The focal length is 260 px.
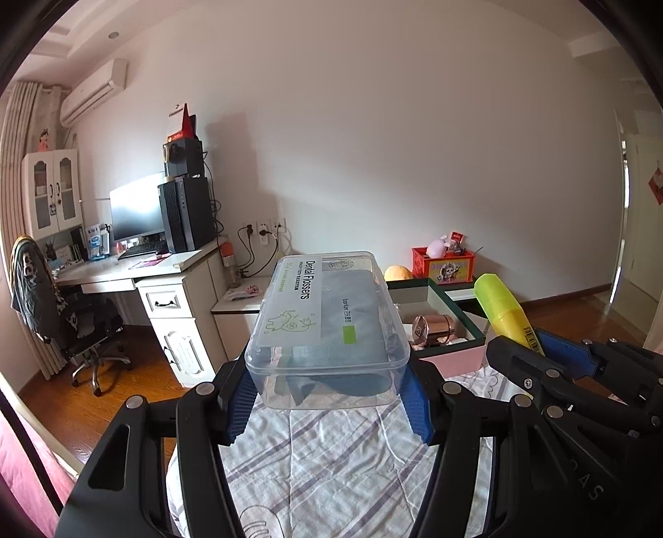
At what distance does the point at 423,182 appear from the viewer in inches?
52.27

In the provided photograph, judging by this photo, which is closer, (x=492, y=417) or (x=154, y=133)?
(x=492, y=417)

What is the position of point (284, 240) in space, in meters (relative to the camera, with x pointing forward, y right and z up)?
(1.441, -0.236, 0.182)

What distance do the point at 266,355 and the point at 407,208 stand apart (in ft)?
4.690

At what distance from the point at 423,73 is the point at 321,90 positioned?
2.113 ft

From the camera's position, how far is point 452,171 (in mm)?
1300

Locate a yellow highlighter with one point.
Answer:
(503, 308)

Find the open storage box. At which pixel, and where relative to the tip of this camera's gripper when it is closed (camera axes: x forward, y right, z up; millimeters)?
(460,362), offset (170, 184, -88)

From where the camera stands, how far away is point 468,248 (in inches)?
56.70

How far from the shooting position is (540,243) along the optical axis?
140.7 cm

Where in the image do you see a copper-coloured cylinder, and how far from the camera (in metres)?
(433, 327), 0.331 metres

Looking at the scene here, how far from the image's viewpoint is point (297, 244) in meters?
1.454

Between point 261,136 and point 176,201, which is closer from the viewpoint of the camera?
point 176,201

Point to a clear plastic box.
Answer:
(327,327)

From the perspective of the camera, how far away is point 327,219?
1405 millimetres

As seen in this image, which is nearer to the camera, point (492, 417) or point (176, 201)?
point (492, 417)

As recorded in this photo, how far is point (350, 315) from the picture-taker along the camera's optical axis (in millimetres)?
109

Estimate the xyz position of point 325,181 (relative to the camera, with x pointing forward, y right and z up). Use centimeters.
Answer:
(133.9, -0.1, 49.6)

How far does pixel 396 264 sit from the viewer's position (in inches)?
58.29

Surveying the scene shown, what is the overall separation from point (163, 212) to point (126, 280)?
38.0 centimetres

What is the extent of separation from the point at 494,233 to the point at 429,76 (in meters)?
1.083
